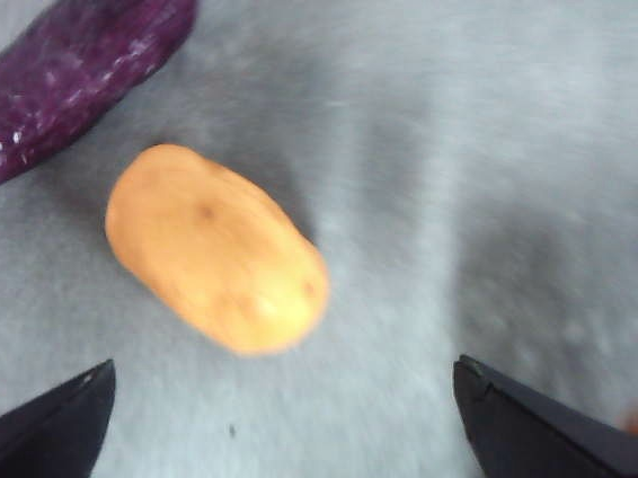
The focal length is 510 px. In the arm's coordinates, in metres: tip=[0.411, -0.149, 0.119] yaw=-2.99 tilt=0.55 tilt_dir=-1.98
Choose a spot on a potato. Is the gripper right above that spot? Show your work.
Potato: at (215, 247)
Where the gripper would land: (213, 352)
Gap right in the image ≈ -0.009 m
Gap up in the image ≈ 0.041 m
Image right, in the arm's axes = (cos(yaw), sin(yaw)) = (cos(-2.99), sin(-2.99)) = (-0.989, -0.151)
Image up, in the arm's axes = (-sin(yaw), cos(yaw)) = (0.151, -0.989)
Move = gap right × image right + gap up × image up = -0.009 × (-0.989, -0.151) + 0.041 × (0.151, -0.989) = (0.015, -0.039) m
Goal = tip + move = (0.411, -0.149) + (0.015, -0.039) = (0.426, -0.188) m
Distance to move = √(0.015² + (-0.039)²) = 0.042 m
Lined up (within 0.02 m)? 0.042 ≥ 0.02, so no
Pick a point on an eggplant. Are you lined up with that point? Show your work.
Eggplant: at (42, 97)
Where the gripper would land: (213, 352)
Gap right in the image ≈ -0.071 m
Gap up in the image ≈ 0.099 m
Image right, in the arm's axes = (cos(yaw), sin(yaw)) = (cos(-2.99), sin(-2.99)) = (-0.989, -0.151)
Image up, in the arm's axes = (-sin(yaw), cos(yaw)) = (0.151, -0.989)
Move = gap right × image right + gap up × image up = -0.071 × (-0.989, -0.151) + 0.099 × (0.151, -0.989) = (0.085, -0.087) m
Goal = tip + move = (0.411, -0.149) + (0.085, -0.087) = (0.496, -0.236) m
Distance to move = √(0.085² + (-0.087)²) = 0.122 m
Lined up (within 0.02 m)? 0.122 ≥ 0.02, so no
